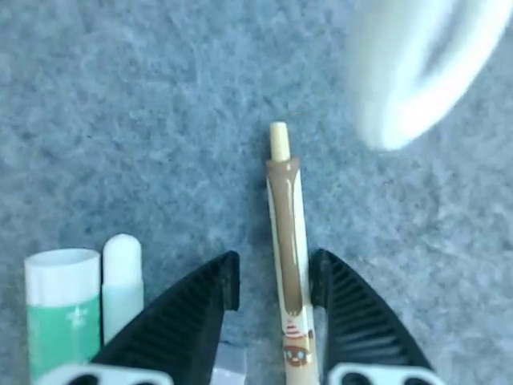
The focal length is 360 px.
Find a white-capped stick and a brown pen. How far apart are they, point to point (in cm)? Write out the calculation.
White-capped stick: at (123, 273), depth ≈ 10.8 cm
Brown pen: at (288, 233), depth ≈ 11.0 cm
Offset in the image plane ≈ 5.1 cm
Depth offset = 11.0 − 10.8 = 0.2 cm
Distance = √(offset in the image plane² + depth offset²) = √(5.1² + 0.2²) = 5.1 cm
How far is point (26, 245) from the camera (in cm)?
11.5
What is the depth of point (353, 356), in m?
0.081
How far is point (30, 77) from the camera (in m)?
0.109
